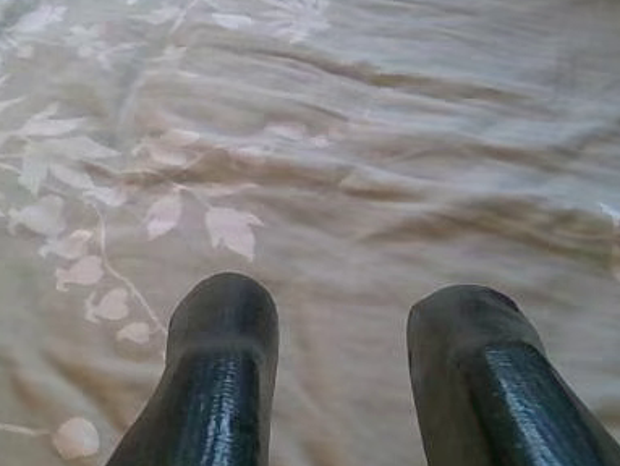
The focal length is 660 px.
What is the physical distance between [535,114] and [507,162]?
57 millimetres

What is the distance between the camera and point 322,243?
39.6 centimetres

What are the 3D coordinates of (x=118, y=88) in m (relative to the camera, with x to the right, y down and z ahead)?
(-0.132, -0.099, 0.453)

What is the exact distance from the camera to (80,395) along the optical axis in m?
0.325

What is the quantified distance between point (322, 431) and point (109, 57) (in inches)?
11.95

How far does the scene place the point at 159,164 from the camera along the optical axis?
418 mm

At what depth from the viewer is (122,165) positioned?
41.4 cm

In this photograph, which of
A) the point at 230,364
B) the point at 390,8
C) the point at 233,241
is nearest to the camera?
the point at 230,364

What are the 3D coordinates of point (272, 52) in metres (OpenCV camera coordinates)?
(-0.029, -0.132, 0.491)

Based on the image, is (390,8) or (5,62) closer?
(5,62)

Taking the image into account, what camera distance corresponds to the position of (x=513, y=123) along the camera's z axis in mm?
474

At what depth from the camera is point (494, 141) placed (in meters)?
0.461

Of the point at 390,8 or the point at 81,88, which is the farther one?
the point at 390,8

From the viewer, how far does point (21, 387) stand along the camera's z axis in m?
0.325

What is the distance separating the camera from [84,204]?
15.51 inches

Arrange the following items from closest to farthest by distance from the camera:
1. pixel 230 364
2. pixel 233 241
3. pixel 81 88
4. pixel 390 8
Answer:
1. pixel 230 364
2. pixel 233 241
3. pixel 81 88
4. pixel 390 8

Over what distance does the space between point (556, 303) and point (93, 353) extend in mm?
267

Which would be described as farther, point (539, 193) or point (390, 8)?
point (390, 8)

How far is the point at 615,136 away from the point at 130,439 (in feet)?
1.584

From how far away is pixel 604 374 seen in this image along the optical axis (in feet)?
1.203

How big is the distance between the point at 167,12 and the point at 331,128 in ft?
0.537

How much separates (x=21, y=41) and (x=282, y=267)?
0.844 feet

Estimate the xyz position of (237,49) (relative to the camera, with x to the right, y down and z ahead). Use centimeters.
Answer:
(-5.5, -13.4, 48.9)
